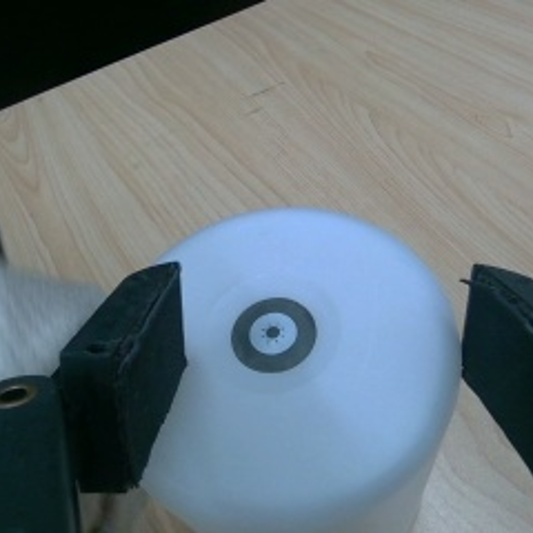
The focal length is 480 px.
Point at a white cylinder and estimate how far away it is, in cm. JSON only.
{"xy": [296, 449], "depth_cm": 9.3}
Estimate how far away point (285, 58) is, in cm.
42.0
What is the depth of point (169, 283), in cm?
8.7
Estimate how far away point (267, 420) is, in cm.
9.7
